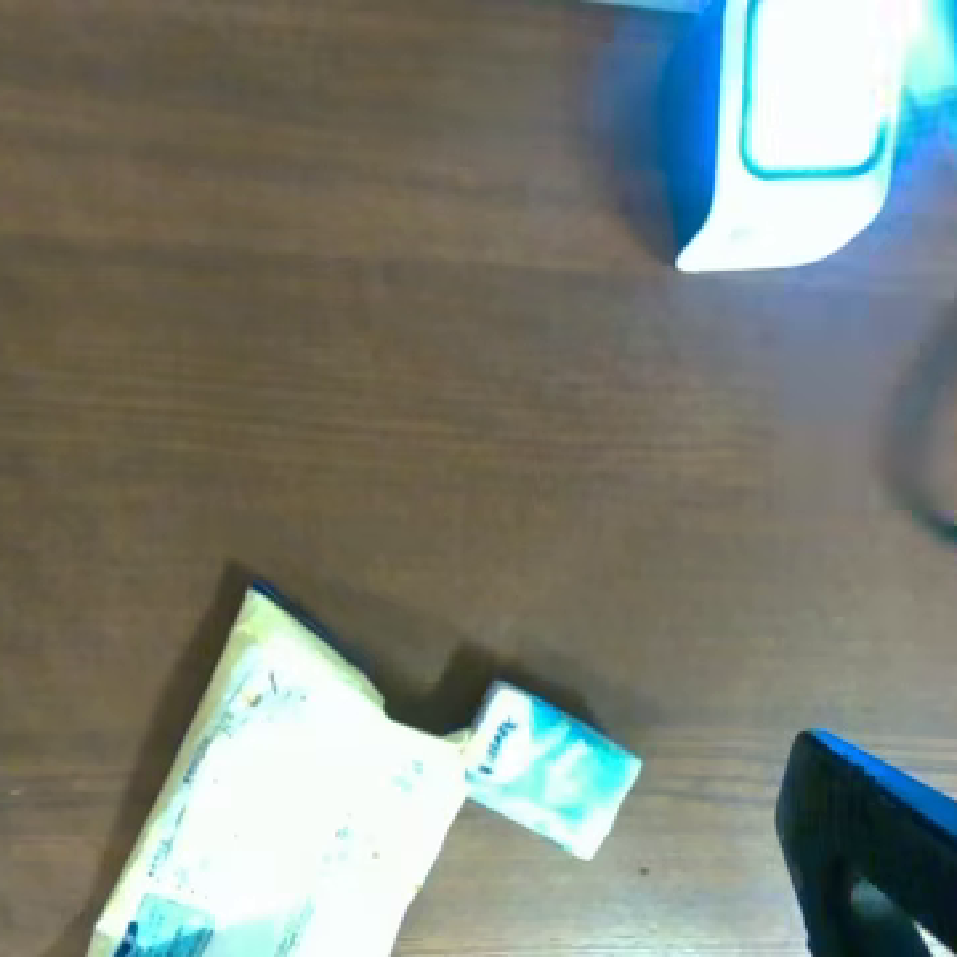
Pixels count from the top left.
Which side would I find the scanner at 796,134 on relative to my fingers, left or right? right
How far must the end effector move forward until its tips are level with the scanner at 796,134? around 0.348 m
